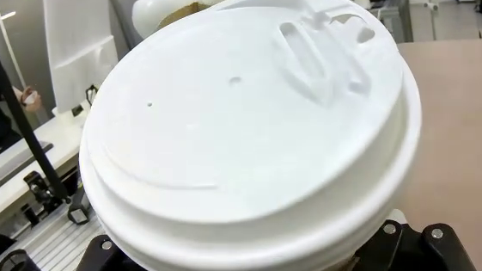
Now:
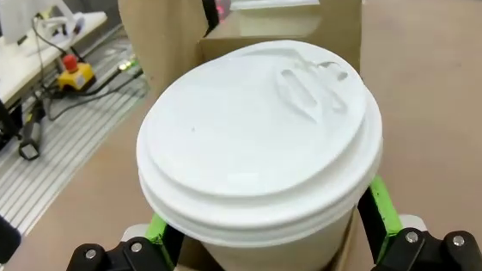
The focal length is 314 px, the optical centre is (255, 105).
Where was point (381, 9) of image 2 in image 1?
[428, 62]
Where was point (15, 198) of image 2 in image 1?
[60, 258]
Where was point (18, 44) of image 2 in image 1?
[74, 115]
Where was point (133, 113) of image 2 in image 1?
hidden
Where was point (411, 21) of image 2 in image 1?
[459, 69]
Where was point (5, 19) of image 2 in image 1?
[57, 88]
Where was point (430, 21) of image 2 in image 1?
[477, 66]
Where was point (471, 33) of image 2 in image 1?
out of view
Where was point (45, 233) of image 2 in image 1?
out of view
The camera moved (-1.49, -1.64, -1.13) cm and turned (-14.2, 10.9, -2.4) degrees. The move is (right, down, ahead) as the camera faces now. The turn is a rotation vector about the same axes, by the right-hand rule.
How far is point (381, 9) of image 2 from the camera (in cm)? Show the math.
Same point in image 1: (428, 62)
Lens distortion: too large to triangulate
Estimated depth ≈ 55.3 cm
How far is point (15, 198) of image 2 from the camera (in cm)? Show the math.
Same point in image 1: (60, 258)
Lens distortion: too large to triangulate
Estimated depth ≈ 48.4 cm
